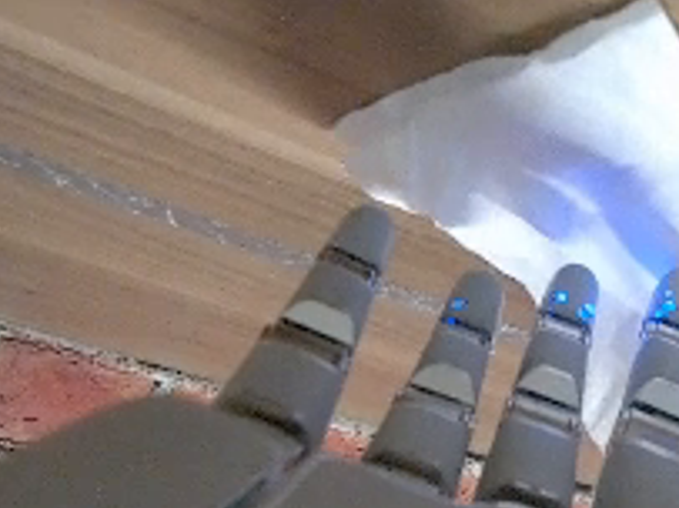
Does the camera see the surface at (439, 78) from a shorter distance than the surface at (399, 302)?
Yes.
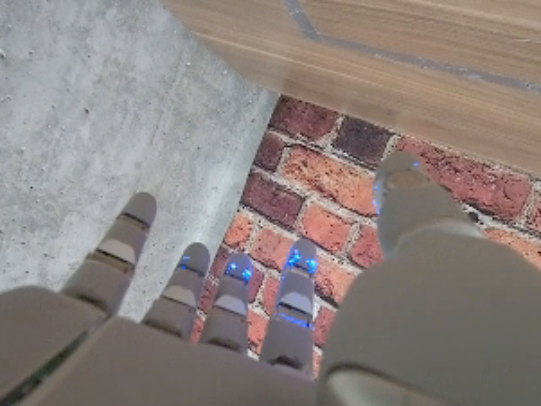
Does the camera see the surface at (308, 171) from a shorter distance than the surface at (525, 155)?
No.
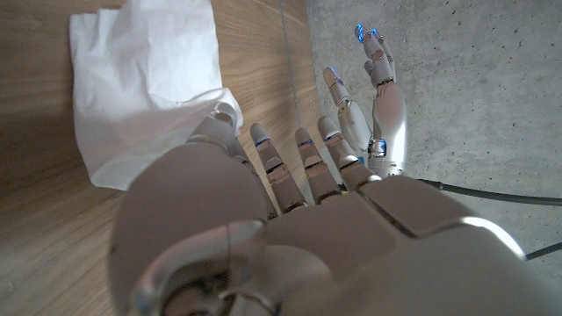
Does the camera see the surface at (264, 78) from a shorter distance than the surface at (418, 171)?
Yes.
